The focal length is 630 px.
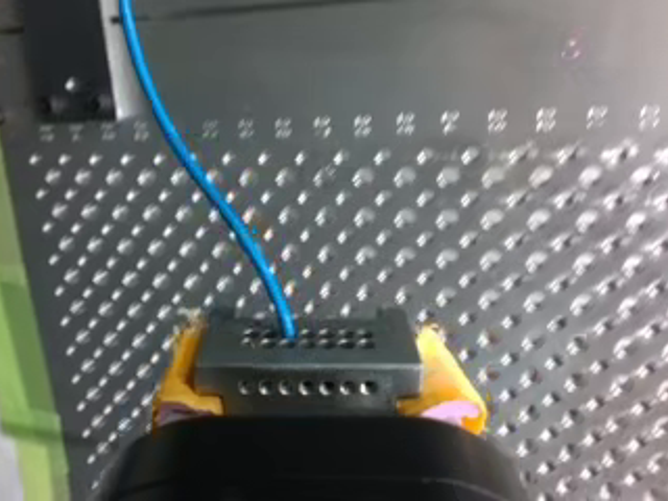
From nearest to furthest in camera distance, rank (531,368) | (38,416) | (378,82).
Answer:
(378,82), (531,368), (38,416)

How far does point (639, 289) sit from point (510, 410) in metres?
0.086

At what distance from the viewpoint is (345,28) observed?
288 millimetres

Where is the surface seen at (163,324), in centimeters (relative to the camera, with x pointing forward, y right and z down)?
(36.2, -10.0, 4.3)

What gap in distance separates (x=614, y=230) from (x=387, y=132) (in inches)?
4.30

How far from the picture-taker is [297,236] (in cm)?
32.4

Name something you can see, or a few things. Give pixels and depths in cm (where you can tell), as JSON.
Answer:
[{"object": "blue cable", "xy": [213, 197]}, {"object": "rigid dark connector", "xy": [307, 362], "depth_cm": 11.6}, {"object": "perforated table", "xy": [531, 259], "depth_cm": 29.7}]

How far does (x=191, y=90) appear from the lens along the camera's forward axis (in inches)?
12.43

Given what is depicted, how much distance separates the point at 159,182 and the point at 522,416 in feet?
0.736

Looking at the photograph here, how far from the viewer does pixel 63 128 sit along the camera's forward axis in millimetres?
341

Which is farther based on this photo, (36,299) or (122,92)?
(36,299)

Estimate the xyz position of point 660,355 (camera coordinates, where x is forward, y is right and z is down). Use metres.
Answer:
(0.296, 0.148, 0.048)

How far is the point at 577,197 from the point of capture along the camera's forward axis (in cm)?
28.4

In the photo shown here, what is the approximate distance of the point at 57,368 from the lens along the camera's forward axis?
39.4cm

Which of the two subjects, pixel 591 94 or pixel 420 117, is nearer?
pixel 591 94

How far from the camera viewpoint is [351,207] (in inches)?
12.29

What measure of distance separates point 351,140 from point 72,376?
239 millimetres

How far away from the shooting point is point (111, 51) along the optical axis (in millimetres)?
318
